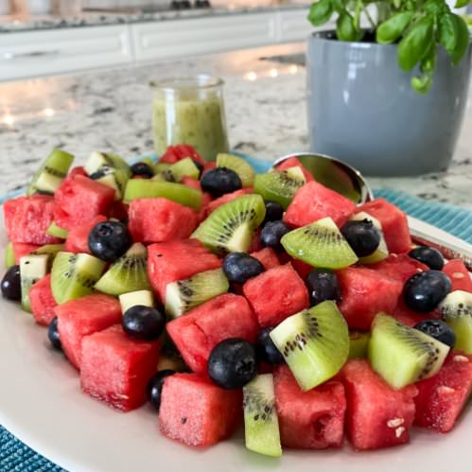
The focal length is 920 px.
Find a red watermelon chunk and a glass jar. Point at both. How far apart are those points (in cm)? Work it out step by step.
Red watermelon chunk: pixel (212, 328), depth ≈ 36.7 cm
Glass jar: pixel (189, 114), depth ≈ 61.8 cm
Offset across the image ≈ 12.8 cm
Depth offset = 61.8 − 36.7 = 25.1 cm
Total distance = √(offset across the image² + depth offset²) = √(12.8² + 25.1²) = 28.2 cm
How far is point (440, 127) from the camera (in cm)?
58.8
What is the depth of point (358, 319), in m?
0.39
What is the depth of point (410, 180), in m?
0.61
